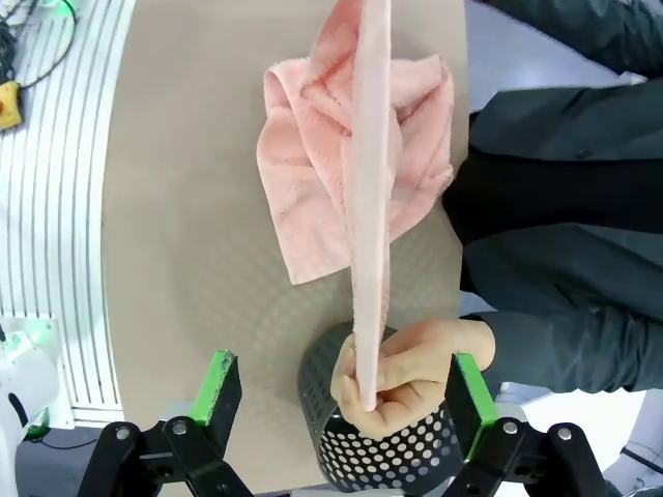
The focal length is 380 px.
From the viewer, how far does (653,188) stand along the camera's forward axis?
0.314m

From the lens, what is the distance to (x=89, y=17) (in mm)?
514

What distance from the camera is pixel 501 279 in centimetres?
60.9

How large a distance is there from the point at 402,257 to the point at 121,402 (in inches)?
20.45

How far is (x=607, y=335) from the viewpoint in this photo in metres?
0.348

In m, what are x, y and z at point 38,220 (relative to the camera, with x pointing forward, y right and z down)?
(0.541, -0.545, -0.066)

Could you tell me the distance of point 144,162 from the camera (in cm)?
47.1

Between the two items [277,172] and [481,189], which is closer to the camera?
[277,172]

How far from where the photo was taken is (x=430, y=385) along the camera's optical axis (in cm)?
27.7

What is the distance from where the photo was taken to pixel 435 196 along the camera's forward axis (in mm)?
594

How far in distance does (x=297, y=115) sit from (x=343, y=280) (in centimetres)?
26.1

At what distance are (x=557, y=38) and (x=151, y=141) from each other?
57.0cm

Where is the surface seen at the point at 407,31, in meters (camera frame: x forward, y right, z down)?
(0.578, 0.133, -0.399)

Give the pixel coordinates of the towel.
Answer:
(369,207)

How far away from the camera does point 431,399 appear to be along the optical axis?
27.5cm

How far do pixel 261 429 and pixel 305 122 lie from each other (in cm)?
48.8

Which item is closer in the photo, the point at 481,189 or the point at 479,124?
the point at 481,189
